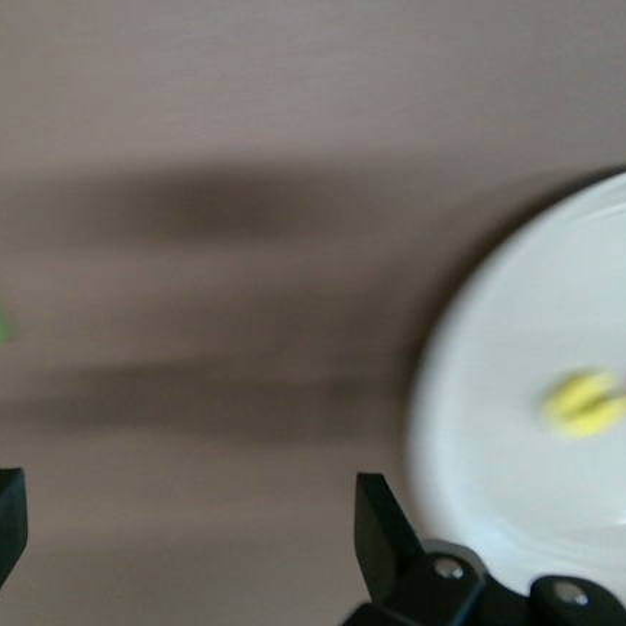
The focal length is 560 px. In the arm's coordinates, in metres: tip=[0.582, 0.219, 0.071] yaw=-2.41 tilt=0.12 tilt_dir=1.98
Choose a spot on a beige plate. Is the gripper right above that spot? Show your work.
Beige plate: at (548, 364)
Going straight down, the gripper lands at: (212, 381)
Offset right in the picture ≈ 0.136 m
Offset up in the picture ≈ 0.011 m
Picture right, in the arm's axes = (cos(yaw), sin(yaw)) = (cos(-2.41), sin(-2.41)) = (-0.744, -0.668)
Picture up, in the arm's axes = (-sin(yaw), cos(yaw)) = (0.668, -0.744)
Move = offset right * picture right + offset up * picture up = 0.136 * (-0.744, -0.668) + 0.011 * (0.668, -0.744) = (-0.094, -0.099) m
Target = tip + move = (0.582, 0.219) + (-0.094, -0.099) = (0.488, 0.120) m
Length of the move = sqrt((-0.094)^2 + (-0.099)^2) = 0.137 m
Lined up (within 0.02 m)? 0.137 >= 0.02, so no
